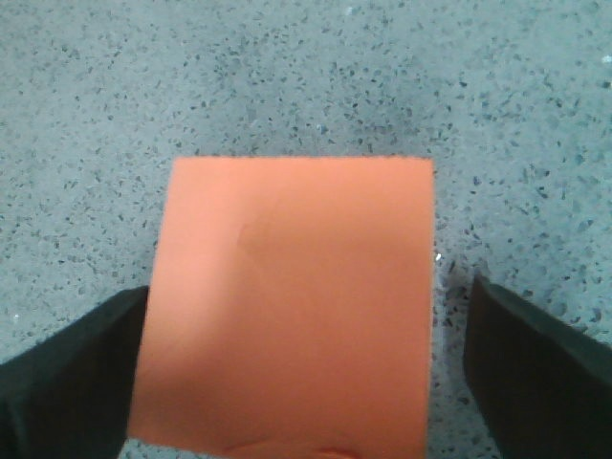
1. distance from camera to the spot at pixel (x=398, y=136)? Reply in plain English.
The distance from the camera to the spot at pixel (x=398, y=136) comes out to 6.3 inches.
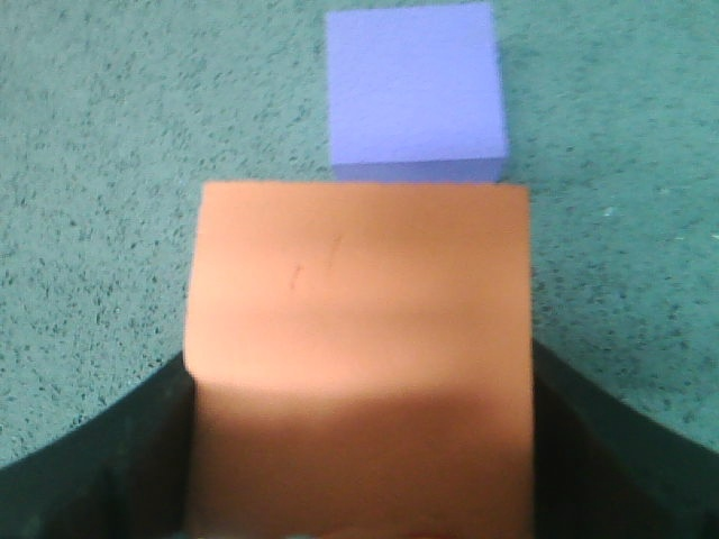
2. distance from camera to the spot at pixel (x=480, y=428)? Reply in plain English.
The distance from the camera to the spot at pixel (x=480, y=428) comes out to 3.6 inches.
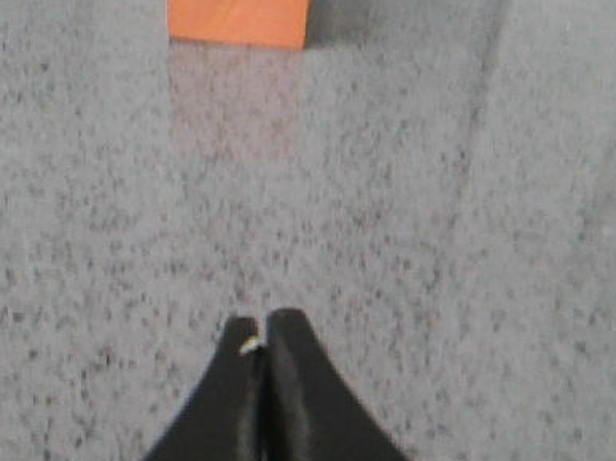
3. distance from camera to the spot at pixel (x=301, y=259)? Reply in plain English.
The distance from the camera to the spot at pixel (x=301, y=259) comes out to 9.1 inches.
